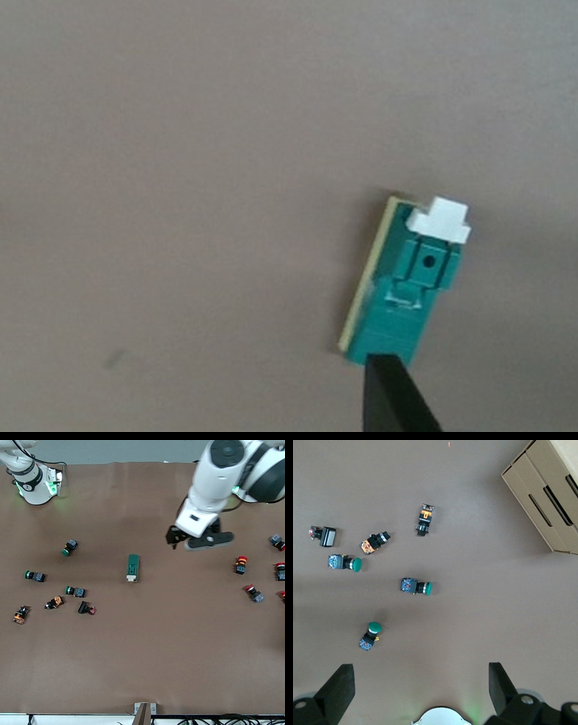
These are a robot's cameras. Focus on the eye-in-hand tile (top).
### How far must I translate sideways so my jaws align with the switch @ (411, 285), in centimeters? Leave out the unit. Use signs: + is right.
+15.0

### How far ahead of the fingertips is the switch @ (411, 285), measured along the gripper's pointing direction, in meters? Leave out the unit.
0.294

